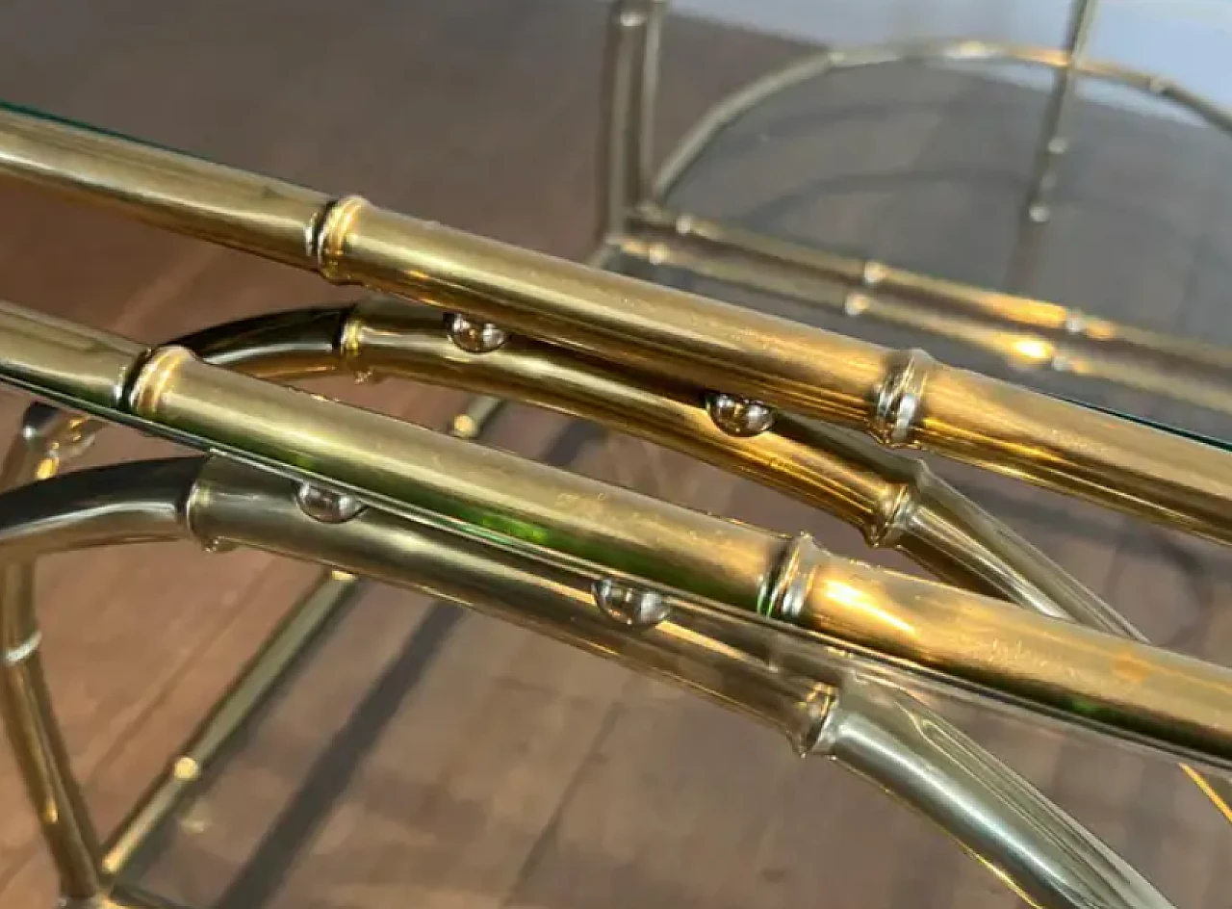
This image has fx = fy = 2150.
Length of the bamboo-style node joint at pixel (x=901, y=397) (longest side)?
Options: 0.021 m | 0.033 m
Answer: 0.021 m
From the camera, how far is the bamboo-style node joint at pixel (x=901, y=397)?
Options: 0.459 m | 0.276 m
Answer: 0.459 m
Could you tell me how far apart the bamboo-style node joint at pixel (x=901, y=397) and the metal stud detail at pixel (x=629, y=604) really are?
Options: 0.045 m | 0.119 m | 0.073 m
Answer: 0.073 m
